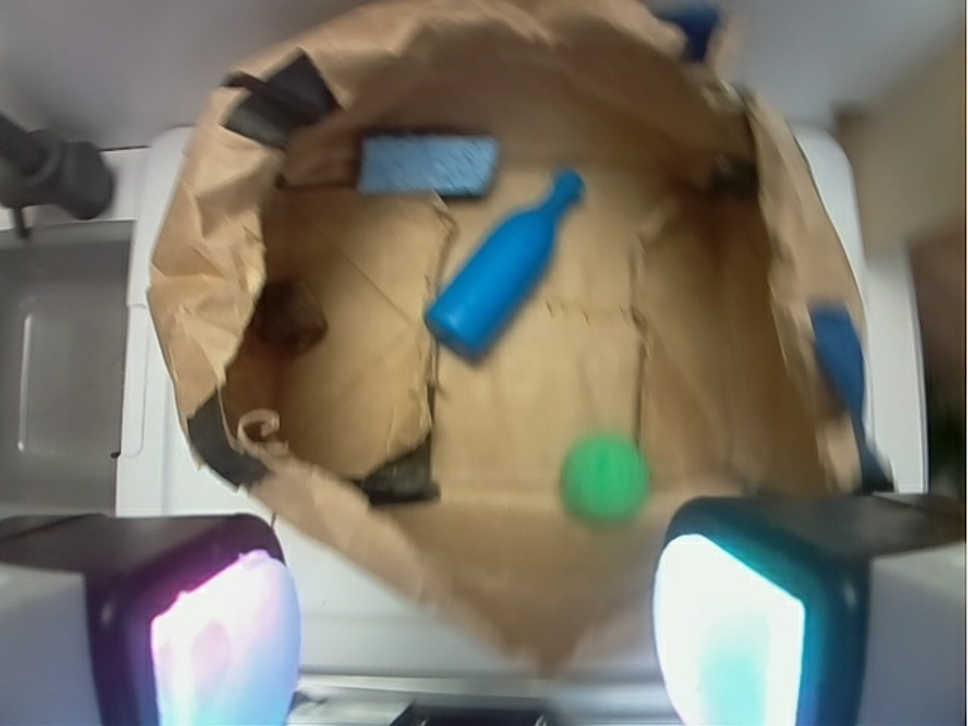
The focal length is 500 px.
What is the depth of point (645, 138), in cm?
25.7
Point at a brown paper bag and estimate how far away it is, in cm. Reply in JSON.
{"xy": [204, 303], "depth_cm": 16.0}
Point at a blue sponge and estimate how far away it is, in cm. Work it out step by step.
Position in the image: (430, 164)
Edge pixels: (361, 161), (496, 168)
Span in the image = √((496 - 361)² + (168 - 161)²) = 135 px
Real span ≈ 7.0 cm
Distance = focal length × real span / span in the image = 500 × 7.0 / 135 = 25.9 cm
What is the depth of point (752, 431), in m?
0.247
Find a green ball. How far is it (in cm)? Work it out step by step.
Position in the image: (605, 478)
Edge pixels: (605, 434), (605, 522)
Span in the image = 522 - 434 = 88 px
Real span ≈ 4.0 cm
Distance = focal length × real span / span in the image = 500 × 4.0 / 88 = 22.7 cm
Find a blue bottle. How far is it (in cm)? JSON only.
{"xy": [499, 273], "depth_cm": 24.3}
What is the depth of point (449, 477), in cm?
25.9
